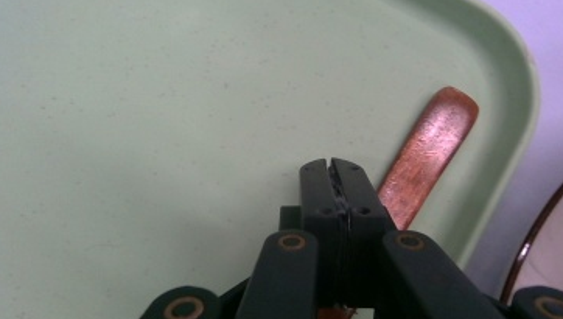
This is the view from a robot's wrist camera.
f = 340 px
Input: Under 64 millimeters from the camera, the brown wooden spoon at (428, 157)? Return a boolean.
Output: False
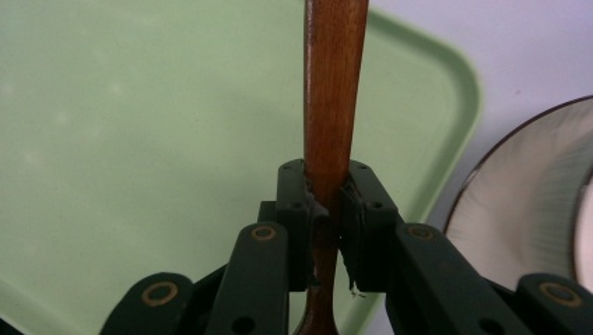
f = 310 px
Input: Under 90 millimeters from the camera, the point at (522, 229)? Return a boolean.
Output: False
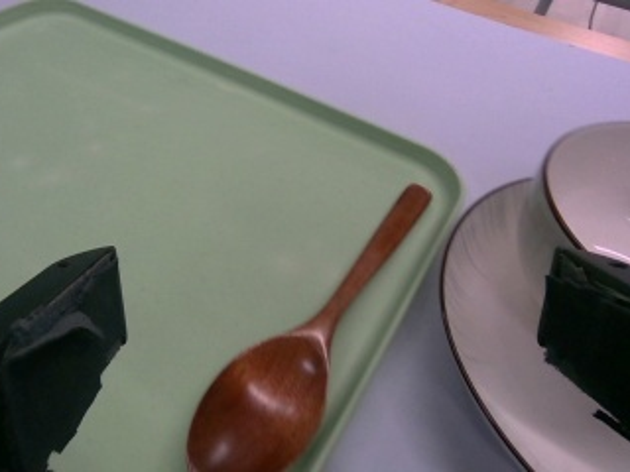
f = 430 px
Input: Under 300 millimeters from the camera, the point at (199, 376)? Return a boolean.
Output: True
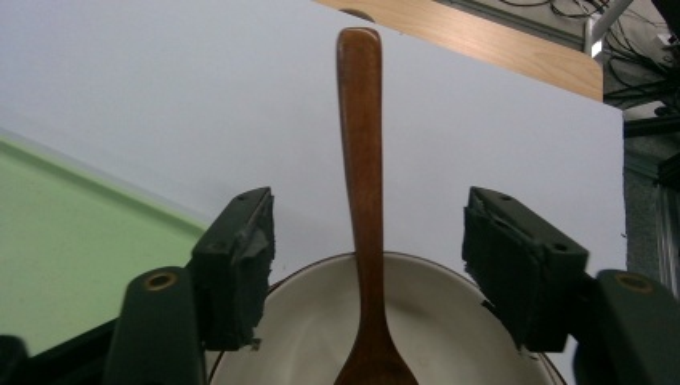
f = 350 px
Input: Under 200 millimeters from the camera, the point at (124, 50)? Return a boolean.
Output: False
